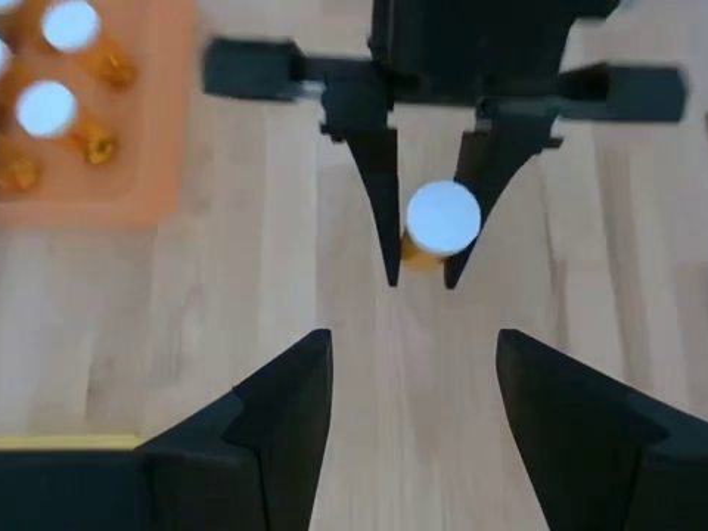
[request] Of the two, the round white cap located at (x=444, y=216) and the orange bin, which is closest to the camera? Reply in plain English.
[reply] Of the round white cap located at (x=444, y=216) and the orange bin, the lower depth value goes to the round white cap.
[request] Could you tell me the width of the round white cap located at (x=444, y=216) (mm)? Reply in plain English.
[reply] The physical width of the round white cap located at (x=444, y=216) comes out to 26 millimeters.
